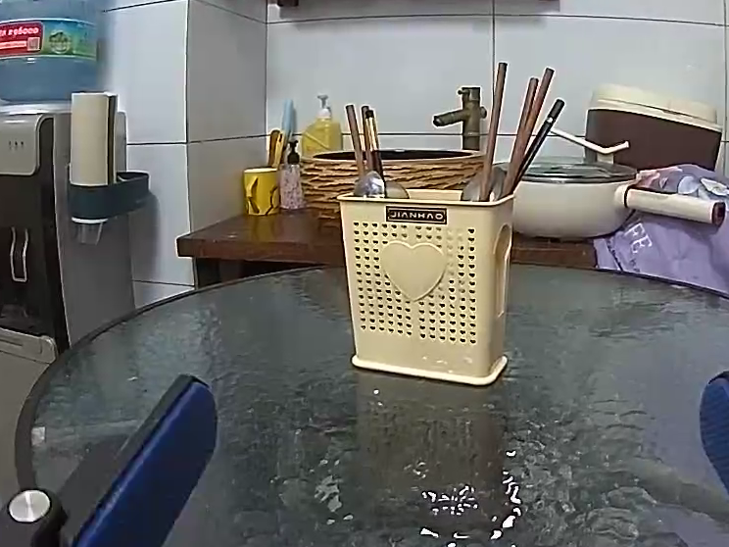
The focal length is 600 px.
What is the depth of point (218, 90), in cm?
126.1
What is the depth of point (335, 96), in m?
1.514
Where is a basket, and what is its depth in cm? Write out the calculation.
Location: (432, 256)
Opposite edges: (348, 282), (506, 290)
Span in pixels = sqrt((506 - 348)**2 + (290 - 282)**2) = 158 px
Actual span ~ 13.8 cm
Distance from the camera = focal length * actual span / span in pixels = 600 * 13.8 / 158 = 52.4 cm
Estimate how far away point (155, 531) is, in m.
0.084
